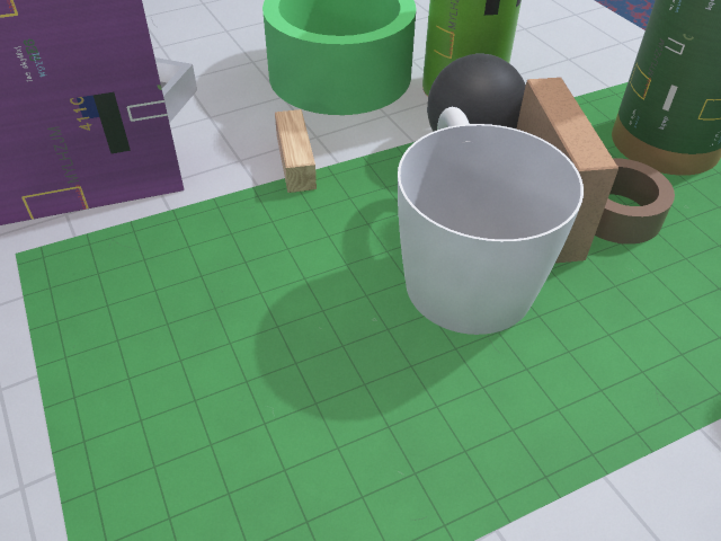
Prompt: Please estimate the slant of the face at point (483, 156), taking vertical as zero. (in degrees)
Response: 5°

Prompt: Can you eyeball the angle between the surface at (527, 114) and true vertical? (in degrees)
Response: 0°

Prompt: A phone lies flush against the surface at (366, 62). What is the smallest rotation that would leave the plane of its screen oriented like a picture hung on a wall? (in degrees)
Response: 0°

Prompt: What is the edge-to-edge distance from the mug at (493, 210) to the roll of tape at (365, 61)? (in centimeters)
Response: 8 centimeters

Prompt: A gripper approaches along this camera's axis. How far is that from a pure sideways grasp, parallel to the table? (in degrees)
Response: 47°

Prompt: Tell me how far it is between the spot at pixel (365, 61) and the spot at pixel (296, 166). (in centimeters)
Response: 9 centimeters

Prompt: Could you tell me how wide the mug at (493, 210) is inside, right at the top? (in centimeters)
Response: 7 centimeters

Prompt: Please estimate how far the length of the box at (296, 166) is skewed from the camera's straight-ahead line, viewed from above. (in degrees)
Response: 12°

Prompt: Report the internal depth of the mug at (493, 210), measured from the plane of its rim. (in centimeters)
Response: 6 centimeters

